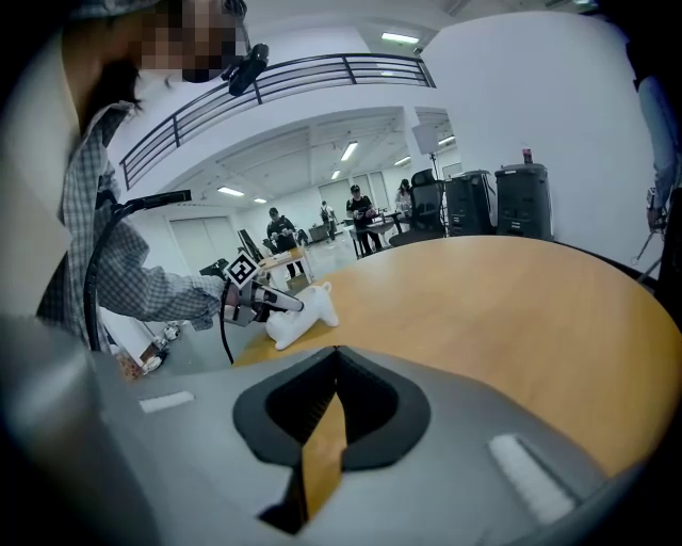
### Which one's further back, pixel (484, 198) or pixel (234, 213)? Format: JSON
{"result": "pixel (234, 213)"}

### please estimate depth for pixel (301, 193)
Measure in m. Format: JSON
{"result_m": 5.27}

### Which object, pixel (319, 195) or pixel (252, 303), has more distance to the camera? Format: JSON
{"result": "pixel (319, 195)"}

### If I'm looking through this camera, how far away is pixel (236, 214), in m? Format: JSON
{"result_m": 4.96}

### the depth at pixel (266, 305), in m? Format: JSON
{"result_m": 0.37}

